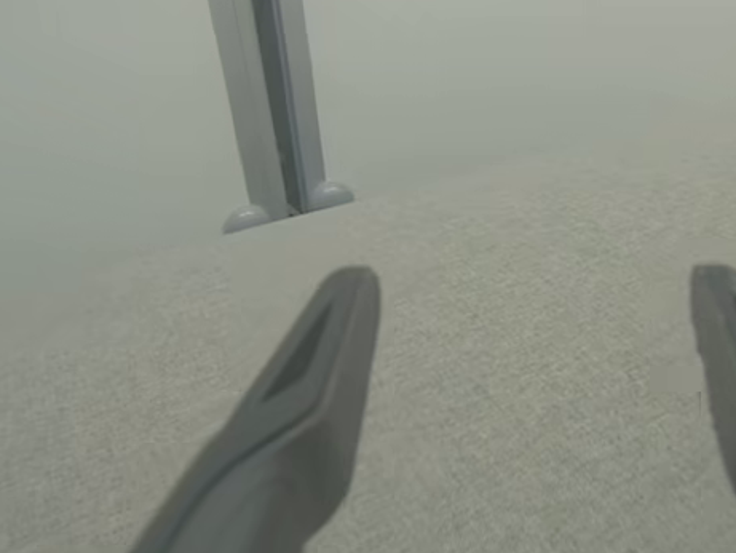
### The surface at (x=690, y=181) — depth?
Around 14.1 inches

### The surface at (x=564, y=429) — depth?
Around 8.8 inches

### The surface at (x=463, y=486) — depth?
Around 8.3 inches

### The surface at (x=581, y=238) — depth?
Around 12.6 inches

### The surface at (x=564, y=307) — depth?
Around 10.8 inches

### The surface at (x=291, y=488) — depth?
Around 3.0 inches

